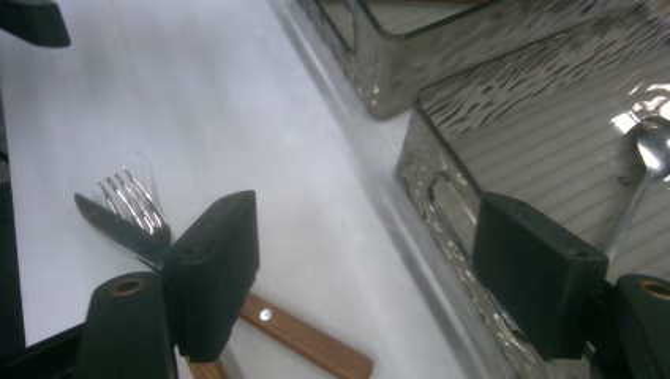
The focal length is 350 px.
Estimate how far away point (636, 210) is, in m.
0.212
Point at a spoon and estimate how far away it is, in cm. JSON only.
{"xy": [651, 158], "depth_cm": 22.5}
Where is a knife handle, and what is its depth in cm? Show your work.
Pixel: (308, 343)
Edges: (299, 354), (313, 328)
Span in the image = sqrt((313 - 299)^2 + (354 - 328)^2) = 30 px
Actual span: about 1.5 cm
Depth = focal length * actual span / span in the image = 350 * 1.5 / 30 = 17.5 cm
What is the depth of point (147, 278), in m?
0.066
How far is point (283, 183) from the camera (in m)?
0.224
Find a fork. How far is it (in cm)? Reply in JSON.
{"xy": [130, 198], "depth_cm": 22.2}
